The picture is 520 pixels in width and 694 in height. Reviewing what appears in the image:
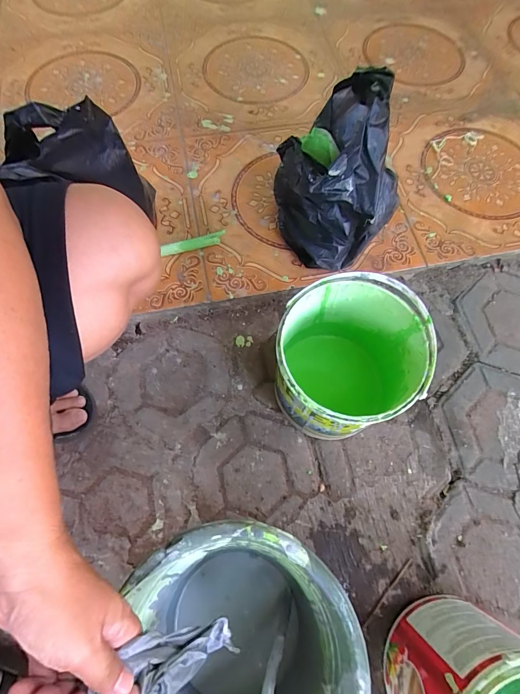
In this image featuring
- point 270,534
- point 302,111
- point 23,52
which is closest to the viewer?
point 270,534

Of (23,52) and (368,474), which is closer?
(368,474)

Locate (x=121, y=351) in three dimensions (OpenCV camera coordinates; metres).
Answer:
(-0.236, 0.008, 0.600)

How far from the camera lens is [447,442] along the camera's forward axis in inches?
21.77

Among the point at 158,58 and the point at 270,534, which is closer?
the point at 270,534

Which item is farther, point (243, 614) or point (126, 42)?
point (126, 42)

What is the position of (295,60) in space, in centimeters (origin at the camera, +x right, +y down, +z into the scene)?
(8.3, -66.3, 81.5)

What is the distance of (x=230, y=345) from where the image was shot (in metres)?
0.60

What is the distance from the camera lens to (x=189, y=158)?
0.71 meters

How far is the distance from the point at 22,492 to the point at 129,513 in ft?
1.07

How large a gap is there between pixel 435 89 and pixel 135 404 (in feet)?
3.09

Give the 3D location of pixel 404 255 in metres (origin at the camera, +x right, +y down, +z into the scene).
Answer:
(0.265, -0.168, 0.647)

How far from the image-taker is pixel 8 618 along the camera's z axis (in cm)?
21.1

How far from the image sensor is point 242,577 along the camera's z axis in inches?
18.78

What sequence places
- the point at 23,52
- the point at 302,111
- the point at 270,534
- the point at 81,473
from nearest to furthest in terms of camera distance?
the point at 270,534, the point at 81,473, the point at 302,111, the point at 23,52

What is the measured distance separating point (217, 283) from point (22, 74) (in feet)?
2.38

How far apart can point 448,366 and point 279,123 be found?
1.954ft

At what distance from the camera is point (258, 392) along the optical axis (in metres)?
0.58

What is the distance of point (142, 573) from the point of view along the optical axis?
0.34 m

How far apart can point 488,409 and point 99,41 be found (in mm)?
1159

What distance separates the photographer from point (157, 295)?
1.985 feet

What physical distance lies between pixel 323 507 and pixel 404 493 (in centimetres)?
12.4

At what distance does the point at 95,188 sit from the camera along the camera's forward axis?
0.984ft
